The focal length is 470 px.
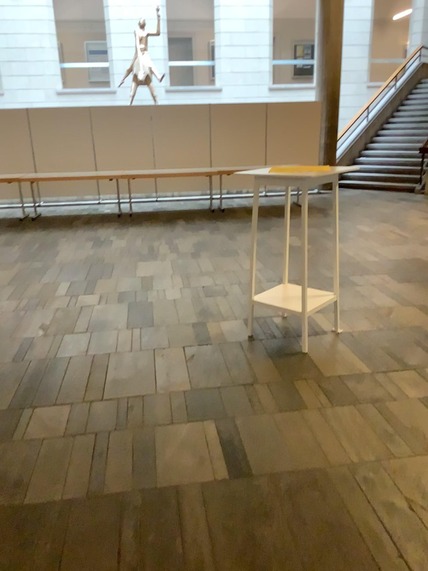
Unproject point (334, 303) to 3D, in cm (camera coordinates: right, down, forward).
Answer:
(101, 17, 401)

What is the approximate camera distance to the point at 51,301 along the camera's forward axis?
14.2 ft

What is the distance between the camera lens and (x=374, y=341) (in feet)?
11.0

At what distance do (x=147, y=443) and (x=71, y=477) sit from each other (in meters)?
0.38

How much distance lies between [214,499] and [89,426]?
845 millimetres

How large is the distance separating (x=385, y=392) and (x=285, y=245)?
56.6 inches

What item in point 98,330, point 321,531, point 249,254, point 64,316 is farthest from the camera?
point 64,316

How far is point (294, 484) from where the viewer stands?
80.0 inches

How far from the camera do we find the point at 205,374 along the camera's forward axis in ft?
9.70

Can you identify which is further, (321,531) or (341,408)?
(341,408)

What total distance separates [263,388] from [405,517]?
109cm

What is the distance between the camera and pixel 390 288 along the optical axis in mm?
4379

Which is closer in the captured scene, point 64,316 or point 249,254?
point 249,254

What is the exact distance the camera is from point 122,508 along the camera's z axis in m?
1.93

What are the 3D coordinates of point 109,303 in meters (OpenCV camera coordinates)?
(-0.94, 0.17, 4.22)

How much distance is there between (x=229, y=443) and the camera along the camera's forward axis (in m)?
2.31

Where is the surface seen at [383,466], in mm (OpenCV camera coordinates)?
(759, 821, 2131)

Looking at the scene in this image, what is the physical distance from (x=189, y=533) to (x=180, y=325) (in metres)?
2.01

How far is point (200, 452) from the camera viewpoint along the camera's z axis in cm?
225

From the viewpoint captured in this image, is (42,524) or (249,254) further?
(249,254)

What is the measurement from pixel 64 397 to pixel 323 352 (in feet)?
5.54

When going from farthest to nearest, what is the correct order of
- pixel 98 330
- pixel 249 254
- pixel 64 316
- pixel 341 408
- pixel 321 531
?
pixel 64 316, pixel 98 330, pixel 249 254, pixel 341 408, pixel 321 531

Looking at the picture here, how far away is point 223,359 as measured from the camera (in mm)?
3148
